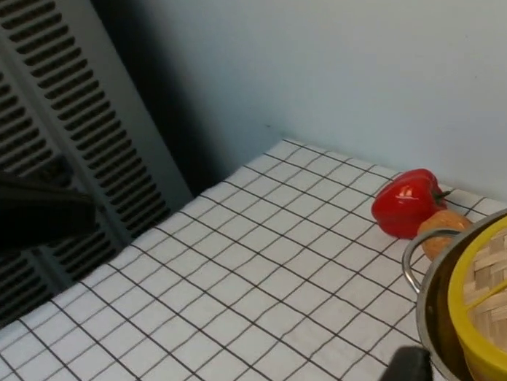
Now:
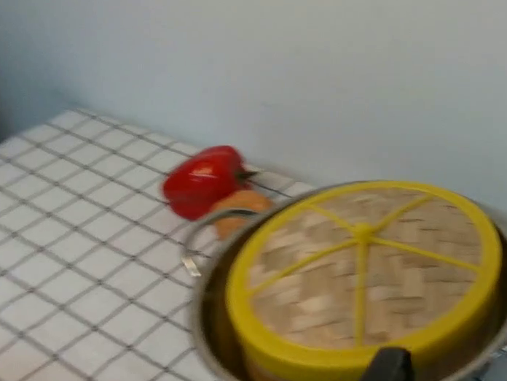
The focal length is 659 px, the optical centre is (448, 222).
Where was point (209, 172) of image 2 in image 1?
[410, 194]
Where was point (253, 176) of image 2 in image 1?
[447, 196]
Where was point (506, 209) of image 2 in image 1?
out of view
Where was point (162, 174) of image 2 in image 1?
[369, 196]
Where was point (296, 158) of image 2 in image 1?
[489, 177]
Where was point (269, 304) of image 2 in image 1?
[486, 319]
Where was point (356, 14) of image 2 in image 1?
out of view
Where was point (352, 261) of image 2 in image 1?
out of view
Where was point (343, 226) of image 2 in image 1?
out of view
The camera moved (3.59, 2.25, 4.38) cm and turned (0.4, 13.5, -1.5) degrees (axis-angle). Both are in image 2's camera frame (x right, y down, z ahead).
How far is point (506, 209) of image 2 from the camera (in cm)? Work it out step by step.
Match in image 1: out of view, so can't triangulate
Depth by eye ≈ 67.6 cm
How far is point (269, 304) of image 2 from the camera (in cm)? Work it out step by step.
Match in image 1: (486, 319)
Lens distortion: small
With the camera's turn undone = (486, 319) rotated by (-0.4, -13.5, 1.5) degrees = (327, 324)
Parallax in x = 327 - 269 = 58 px
Pixels from centre = 327 - 448 = -121 px
Depth = (focal length · move right - pixels from centre · move ahead) / parallax = (659 · 3.59 - (-121) · 4.38) / 58 = (2365.81 - (-529.98)) / 58 = 2895.79 / 58 = 49.9 cm
